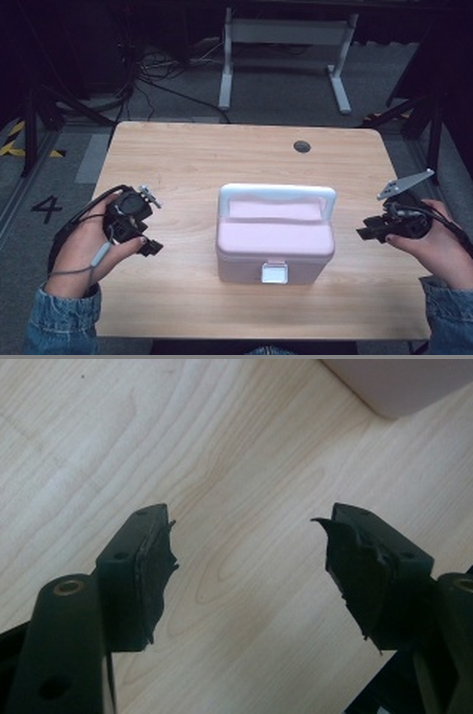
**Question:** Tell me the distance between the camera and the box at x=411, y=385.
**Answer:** roughly 18.1cm

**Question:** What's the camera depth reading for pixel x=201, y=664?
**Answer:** roughly 22.0cm

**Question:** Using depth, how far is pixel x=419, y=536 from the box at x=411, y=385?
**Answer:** roughly 10.4cm

